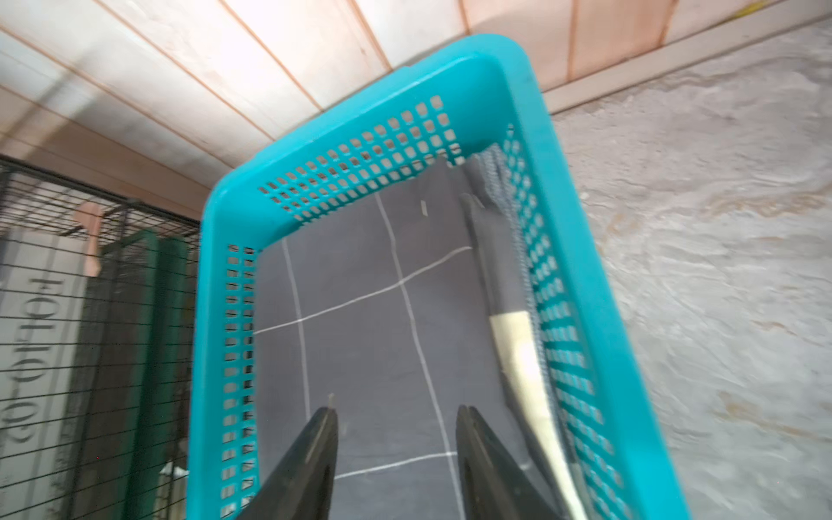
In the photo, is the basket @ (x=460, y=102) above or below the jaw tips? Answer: The basket @ (x=460, y=102) appears above the jaw tips in the photo.
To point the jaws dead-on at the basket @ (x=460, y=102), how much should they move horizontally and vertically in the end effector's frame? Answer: The planar move that aligns the end effector with the basket @ (x=460, y=102) is 32 mm right and 88 mm up.
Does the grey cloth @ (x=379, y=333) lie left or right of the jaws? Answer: Aligning the TCP with the grey cloth @ (x=379, y=333) requires a shift to the left.
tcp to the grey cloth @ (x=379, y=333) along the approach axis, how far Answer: Along where the gripper points, the separation between its tips and the grey cloth @ (x=379, y=333) is 90 mm.
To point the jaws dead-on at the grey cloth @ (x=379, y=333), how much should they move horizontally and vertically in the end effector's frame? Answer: To center the grey cloth @ (x=379, y=333) on the tool axis, the gripper moves 18 mm left and 41 mm down.
